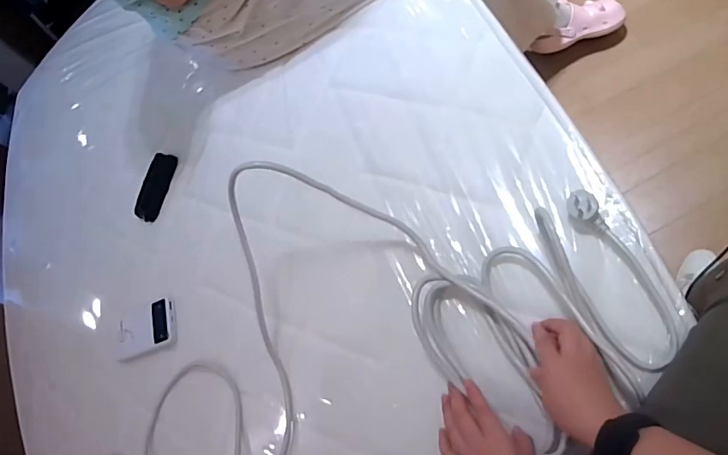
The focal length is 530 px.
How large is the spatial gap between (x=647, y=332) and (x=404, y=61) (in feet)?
1.509

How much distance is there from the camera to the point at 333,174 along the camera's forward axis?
0.662 meters

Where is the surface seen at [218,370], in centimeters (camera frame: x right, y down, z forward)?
(-20.0, 18.2, 66.5)

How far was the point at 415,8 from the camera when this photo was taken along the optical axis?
0.720 metres

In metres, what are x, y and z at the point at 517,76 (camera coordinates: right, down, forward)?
(0.183, -0.189, 0.615)

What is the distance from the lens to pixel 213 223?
741 mm

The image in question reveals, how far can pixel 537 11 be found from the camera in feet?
3.179

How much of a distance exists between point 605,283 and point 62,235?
1000 millimetres

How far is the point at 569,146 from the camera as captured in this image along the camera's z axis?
0.557 metres

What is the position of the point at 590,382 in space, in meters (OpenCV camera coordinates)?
(0.196, 0.139, 0.421)

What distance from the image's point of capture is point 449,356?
532mm

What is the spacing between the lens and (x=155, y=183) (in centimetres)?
81.5

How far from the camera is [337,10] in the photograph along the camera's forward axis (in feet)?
2.447

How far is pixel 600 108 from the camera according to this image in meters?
1.059
